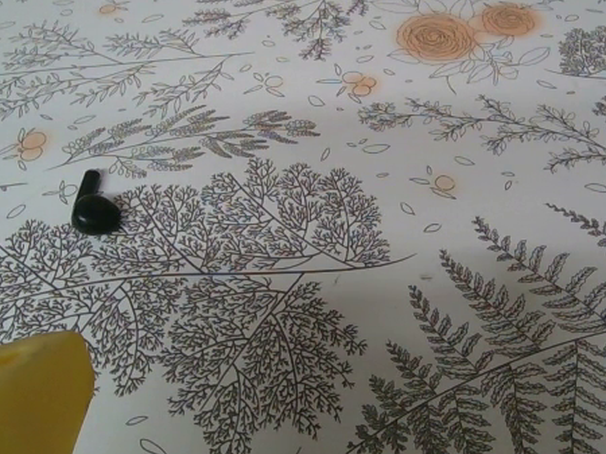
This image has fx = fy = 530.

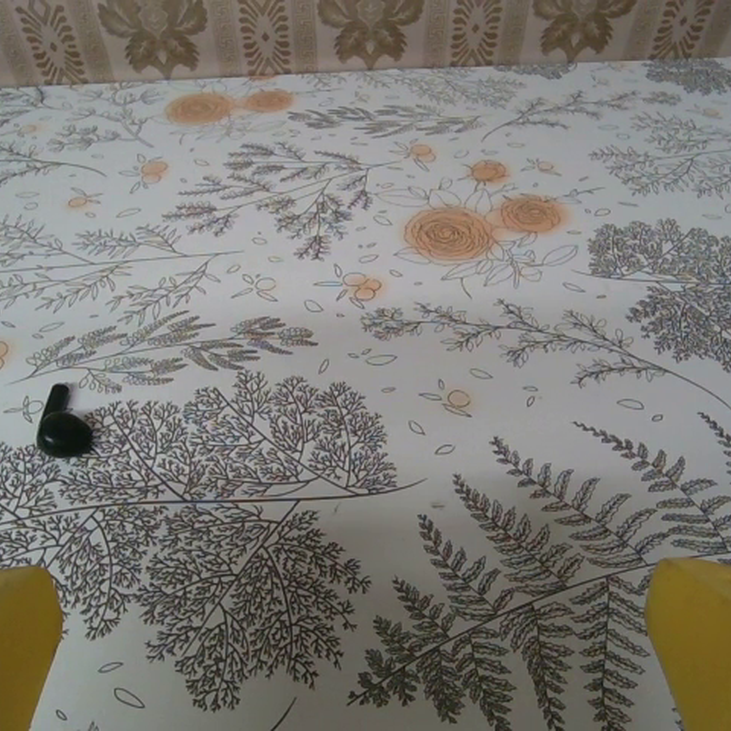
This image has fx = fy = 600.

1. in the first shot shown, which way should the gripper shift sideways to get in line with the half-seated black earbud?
left
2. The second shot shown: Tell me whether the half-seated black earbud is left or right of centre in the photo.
left
